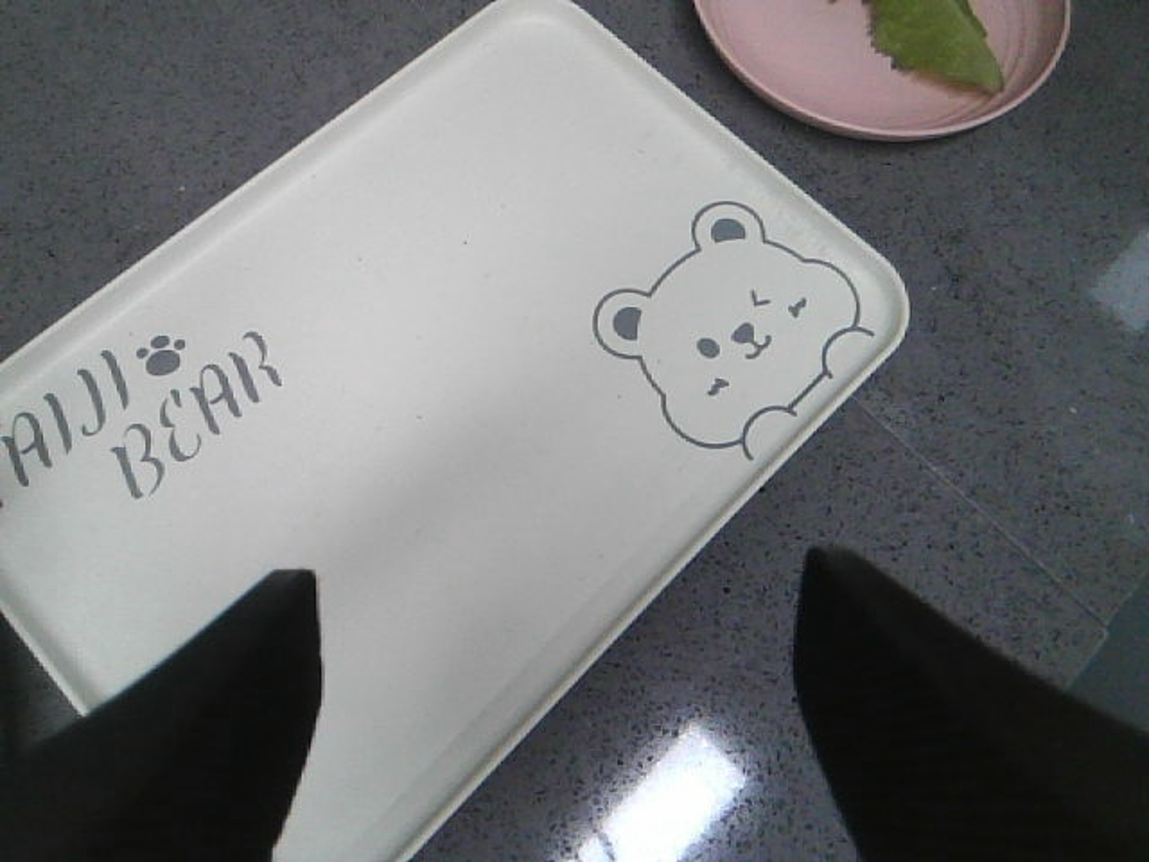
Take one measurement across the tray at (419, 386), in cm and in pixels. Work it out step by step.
Real size ≈ 34.8 cm
Edge pixels: (160, 658), (691, 102)
Apparent size = sqrt((691 - 160)^2 + (658 - 102)^2) = 769 px
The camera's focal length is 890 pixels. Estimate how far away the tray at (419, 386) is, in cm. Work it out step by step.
Depth = focal length * real size / apparent size = 890 * 34.8 / 769 = 40.3 cm
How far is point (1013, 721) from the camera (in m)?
0.077
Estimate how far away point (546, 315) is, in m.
0.415
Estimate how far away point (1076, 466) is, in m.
0.403
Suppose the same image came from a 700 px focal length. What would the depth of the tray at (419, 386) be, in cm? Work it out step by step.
Depth = focal length * real size / apparent size = 700 * 34.8 / 769 = 31.7 cm
